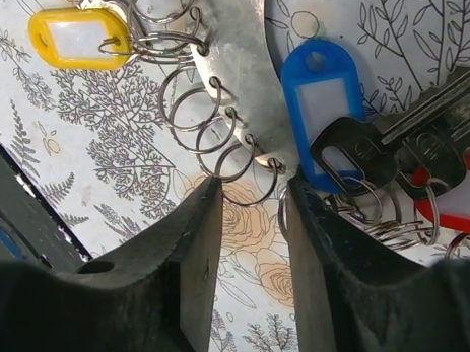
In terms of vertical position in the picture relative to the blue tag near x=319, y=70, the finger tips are further down.
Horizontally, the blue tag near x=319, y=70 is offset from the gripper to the right.
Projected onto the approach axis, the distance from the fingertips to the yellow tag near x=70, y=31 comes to 48 millimetres.
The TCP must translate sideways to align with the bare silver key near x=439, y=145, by 51 millimetres right.
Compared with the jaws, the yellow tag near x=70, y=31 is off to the left.
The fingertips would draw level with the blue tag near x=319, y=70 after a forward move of 12 millimetres.
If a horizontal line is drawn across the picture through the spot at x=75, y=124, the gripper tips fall below it.
